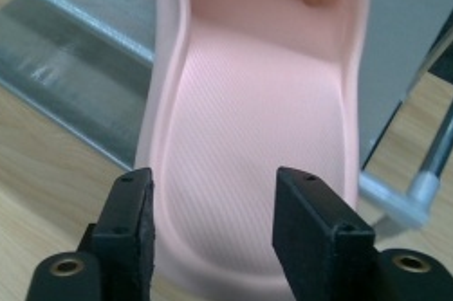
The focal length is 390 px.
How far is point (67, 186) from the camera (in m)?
0.384
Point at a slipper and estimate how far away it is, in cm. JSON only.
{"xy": [262, 15], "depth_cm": 21.2}
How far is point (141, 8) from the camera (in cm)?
23.1
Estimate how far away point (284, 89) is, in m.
0.184
